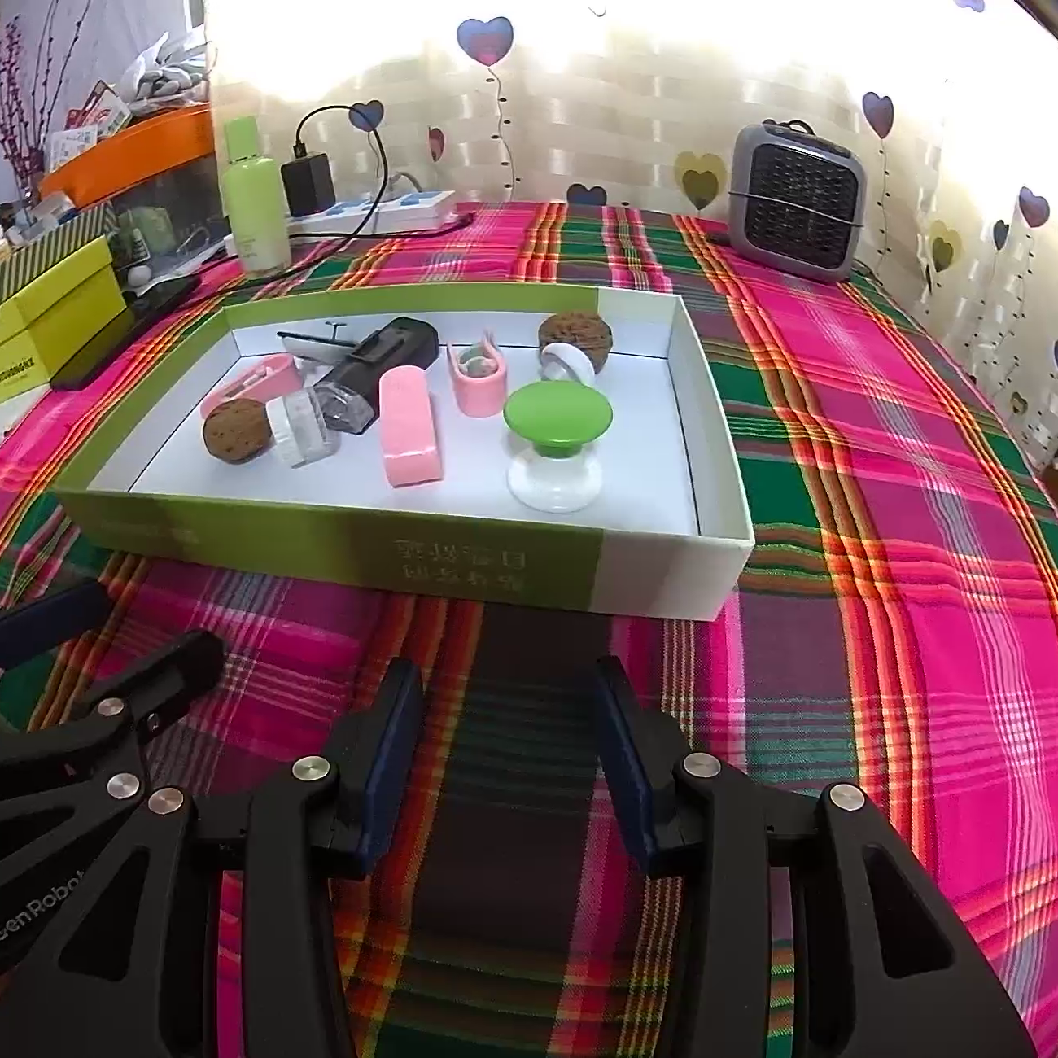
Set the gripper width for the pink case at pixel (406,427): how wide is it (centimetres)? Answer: About 1.8 cm
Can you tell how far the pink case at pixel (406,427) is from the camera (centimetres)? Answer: About 16.0 cm
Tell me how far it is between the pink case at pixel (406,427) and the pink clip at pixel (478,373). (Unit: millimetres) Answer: About 57 mm
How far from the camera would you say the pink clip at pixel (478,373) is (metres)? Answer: About 0.201 m
